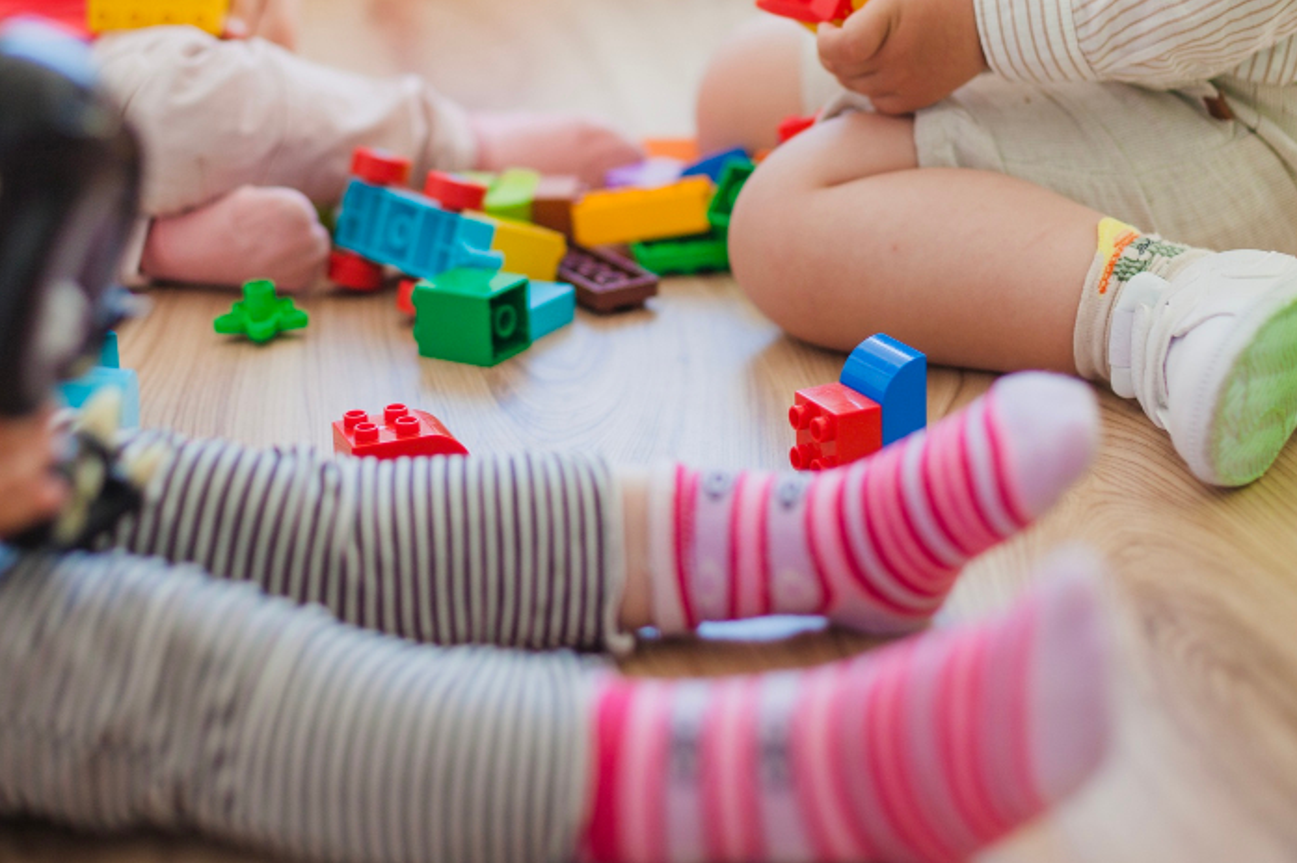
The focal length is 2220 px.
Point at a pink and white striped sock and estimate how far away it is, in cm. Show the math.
Location: (856, 750)
Endpoints: (588, 813), (1109, 690)
Size in pixels = √((1109 − 588)² + (813 − 690)²) = 535 px
Actual size ≈ 16.3 cm
Depth = focal length × actual size ÷ size in pixels = 2220 × 16.3 ÷ 535 = 67.6 cm
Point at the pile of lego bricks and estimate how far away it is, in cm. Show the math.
Location: (527, 242)
Endpoints: (330, 268), (728, 220)
Size in pixels = √((728 − 330)² + (268 − 220)²) = 401 px
Actual size ≈ 20.3 cm
Depth = focal length × actual size ÷ size in pixels = 2220 × 20.3 ÷ 401 = 112.4 cm
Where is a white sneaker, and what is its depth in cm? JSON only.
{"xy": [1236, 356], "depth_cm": 84.9}
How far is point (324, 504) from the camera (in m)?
0.76
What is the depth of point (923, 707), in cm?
66.3
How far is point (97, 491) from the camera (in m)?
0.73
